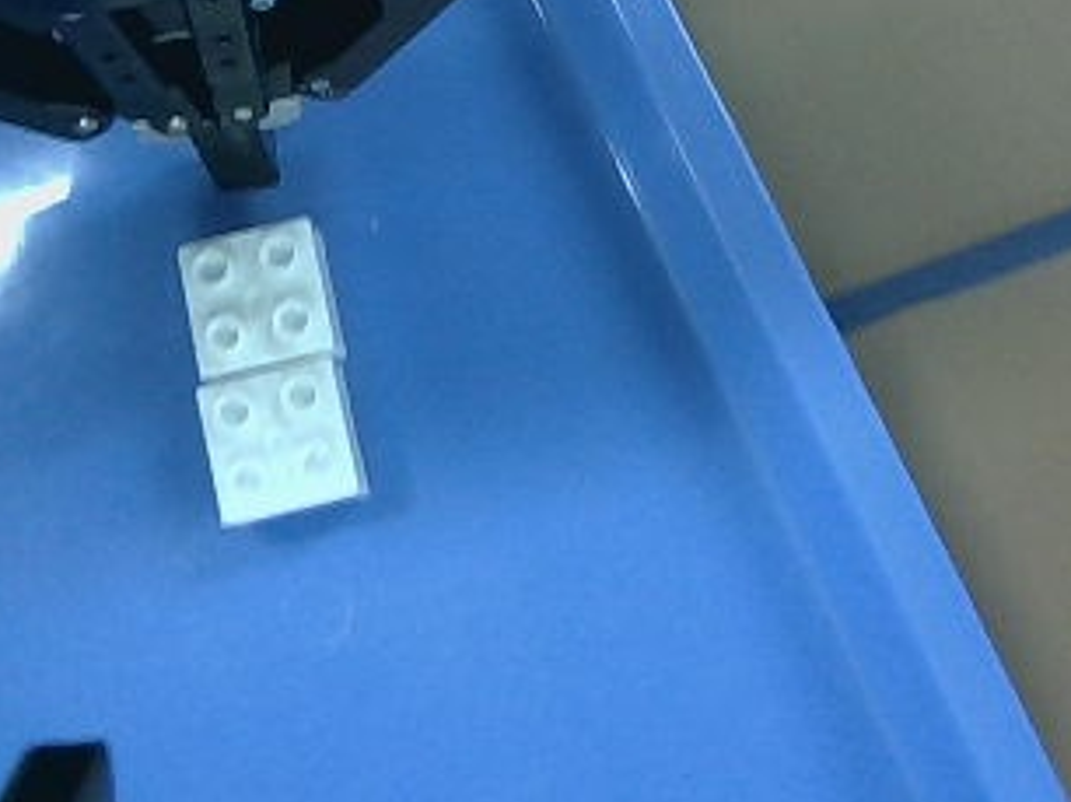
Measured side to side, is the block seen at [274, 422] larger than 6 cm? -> Nope
